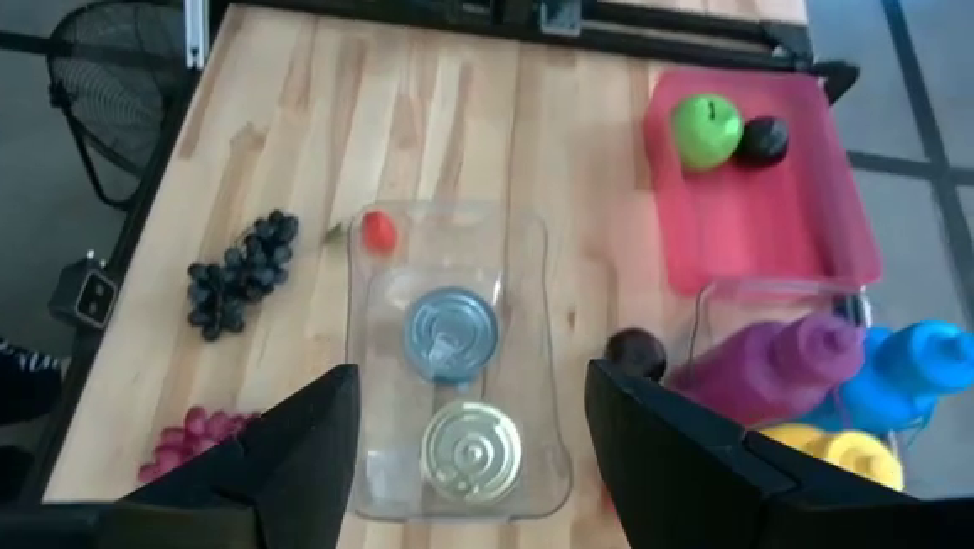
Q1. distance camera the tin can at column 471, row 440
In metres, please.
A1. roughly 0.454 metres

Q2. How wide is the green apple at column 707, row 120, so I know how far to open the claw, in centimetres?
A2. roughly 7.3 centimetres

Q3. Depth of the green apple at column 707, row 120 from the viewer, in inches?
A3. roughly 22.2 inches

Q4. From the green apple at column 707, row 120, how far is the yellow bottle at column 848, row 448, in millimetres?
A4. roughly 366 millimetres

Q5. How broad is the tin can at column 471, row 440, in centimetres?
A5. roughly 8.0 centimetres

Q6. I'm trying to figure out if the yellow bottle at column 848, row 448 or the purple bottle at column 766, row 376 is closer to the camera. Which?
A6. the yellow bottle

